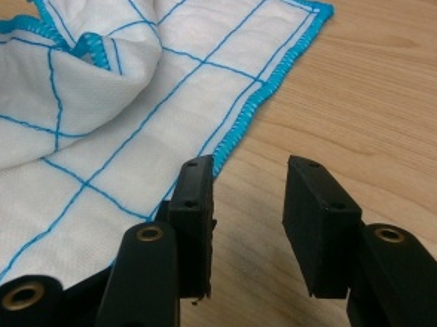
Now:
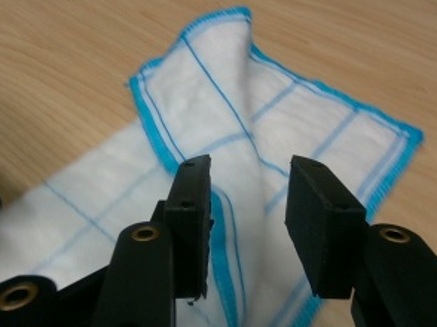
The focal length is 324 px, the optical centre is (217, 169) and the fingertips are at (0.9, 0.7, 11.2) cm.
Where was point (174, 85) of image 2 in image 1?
out of view
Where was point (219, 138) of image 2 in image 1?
[116, 28]
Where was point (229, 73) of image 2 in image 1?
out of view
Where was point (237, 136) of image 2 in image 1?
[134, 23]
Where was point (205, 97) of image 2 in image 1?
out of view
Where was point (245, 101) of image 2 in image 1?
[151, 0]
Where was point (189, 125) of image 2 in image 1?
[86, 21]
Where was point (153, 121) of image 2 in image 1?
[55, 26]
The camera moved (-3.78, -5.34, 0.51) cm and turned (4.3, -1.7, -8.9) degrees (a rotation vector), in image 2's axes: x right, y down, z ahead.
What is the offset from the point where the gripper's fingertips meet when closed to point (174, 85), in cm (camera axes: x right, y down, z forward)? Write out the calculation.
Match in image 1: out of view, so can't triangulate
Depth ≈ 19.6 cm
Right of the camera = (x − centre x) × depth / focal length = (174 − 217) × 19.6 / 324 = -2.6 cm
Down from the camera = (y − centre y) × depth / focal length = (85 − 169) × 19.6 / 324 = -5.1 cm
Offset = (right, down, depth) − fingertips = (-2.6, -5.1, 19.6) − (0.9, 0.7, 11.2) = (-3.5, -5.8, 8.4) cm
Between the fingers? no
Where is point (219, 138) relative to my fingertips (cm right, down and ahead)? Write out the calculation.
Match in image 1: (116, 28)
Lens distortion: small
Without the rotation = (116, 28) rotated by (-4.3, 1.7, 8.9) degrees = (150, 44)
Disparity in y = 44 − 138 = -94 px
Pixels from centre = 44 − 169 = -125 px
Depth = (focal length × move down − pixels from centre × move ahead) / disparity = (324 × (-5.34) − (-125) × 0.51) / (-94) = (-1730.16 − (-63.75)) / (-94) = -1666.41 / (-94) = 17.7 cm
Right of the camera = (x − centre x) × depth / focal length = (219 − 217) × 17.7 / 324 = 0.1 cm
Down from the camera = (y − centre y) × depth / focal length = (138 − 169) × 17.7 / 324 = -1.7 cm
Offset = (right, down, depth) − fingertips = (0.1, -1.7, 17.7) − (0.9, 0.7, 11.2) = (-0.8, -2.4, 6.5) cm
Between the fingers? no
